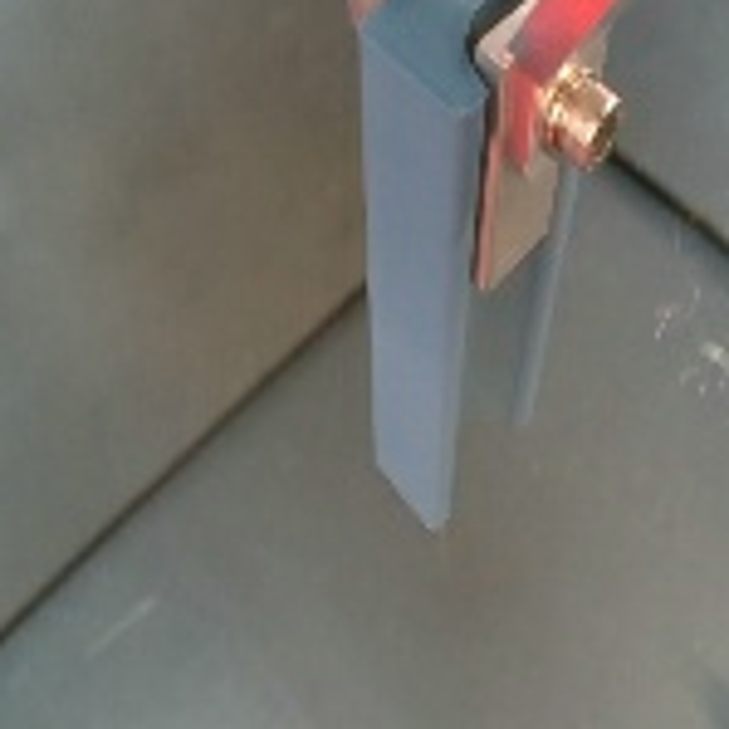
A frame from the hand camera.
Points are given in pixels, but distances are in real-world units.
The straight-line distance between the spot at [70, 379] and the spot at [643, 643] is 23 cm.
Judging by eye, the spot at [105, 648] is 29 cm from the camera.
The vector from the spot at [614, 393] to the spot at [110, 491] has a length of 21 cm.
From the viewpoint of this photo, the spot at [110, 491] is 30 cm away.
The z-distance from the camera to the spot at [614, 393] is 33 cm.
